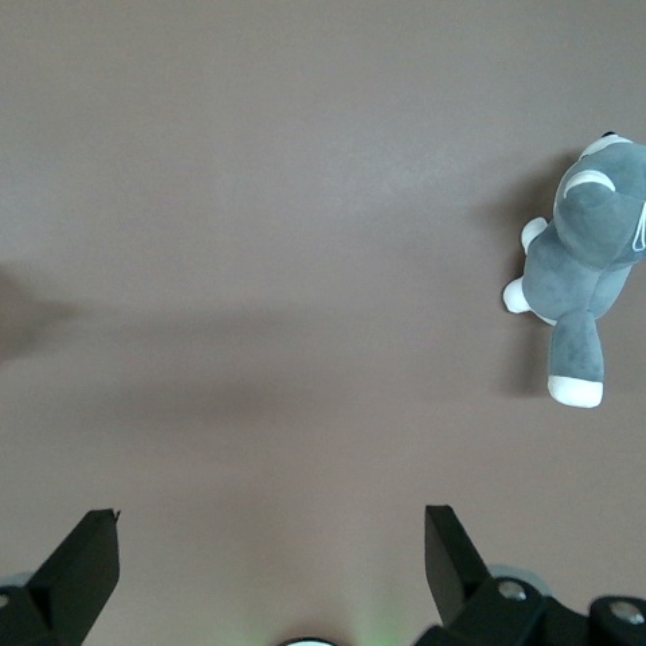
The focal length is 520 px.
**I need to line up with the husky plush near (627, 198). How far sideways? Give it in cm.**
right 29.6 cm

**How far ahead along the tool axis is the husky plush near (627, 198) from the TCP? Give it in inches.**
12.0 in

